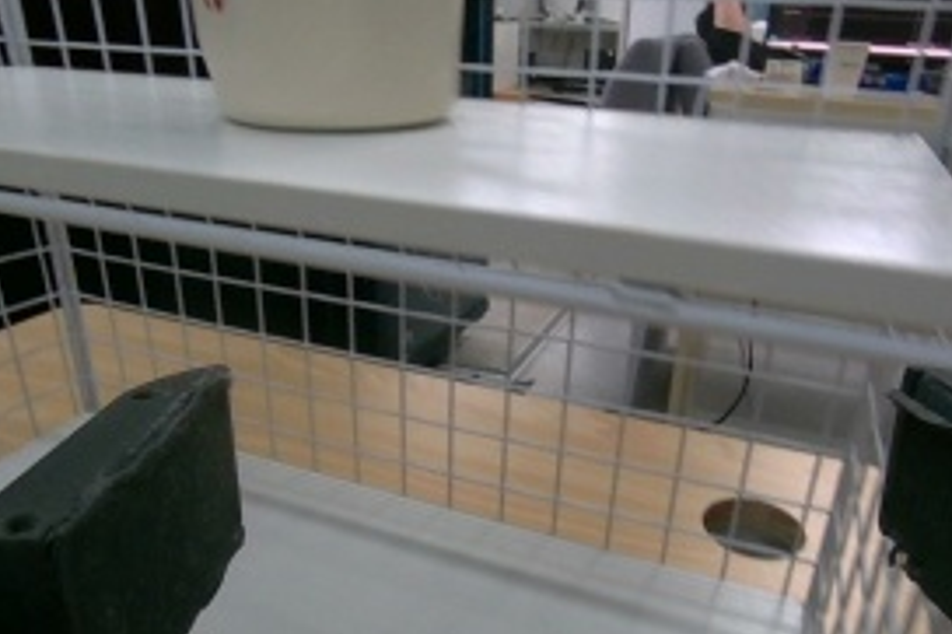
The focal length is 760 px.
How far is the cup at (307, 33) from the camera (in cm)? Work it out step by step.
Actual span: about 6.9 cm
Edges: (197, 33), (460, 33)
Span in pixels = 460 - 197 = 263 px
Depth = focal length * actual span / span in pixels = 760 * 6.9 / 263 = 19.9 cm
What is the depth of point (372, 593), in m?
0.303
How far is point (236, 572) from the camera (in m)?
0.313
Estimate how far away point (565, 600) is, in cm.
30.2
